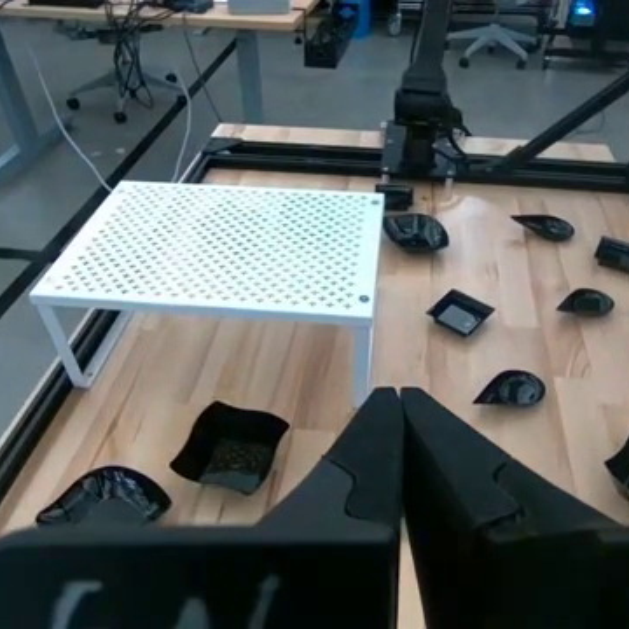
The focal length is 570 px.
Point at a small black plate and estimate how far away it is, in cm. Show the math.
Position in the image: (460, 313)
Endpoints: (437, 302), (481, 324)
Size in the image = √((481 − 437)² + (324 − 302)²) = 49 px
Real size ≈ 6.1 cm
Depth = focal length × real size / size in the image = 570 × 6.1 / 49 = 71.0 cm
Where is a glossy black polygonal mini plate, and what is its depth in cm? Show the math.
Position in the image: (114, 497)
Endpoints: (60, 496), (168, 496)
Size in the image = 168 − 60 = 108 px
Real size ≈ 9.2 cm
Depth = focal length × real size / size in the image = 570 × 9.2 / 108 = 48.6 cm
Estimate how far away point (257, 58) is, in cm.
234.5
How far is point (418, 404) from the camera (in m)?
0.094
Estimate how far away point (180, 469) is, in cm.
52.3
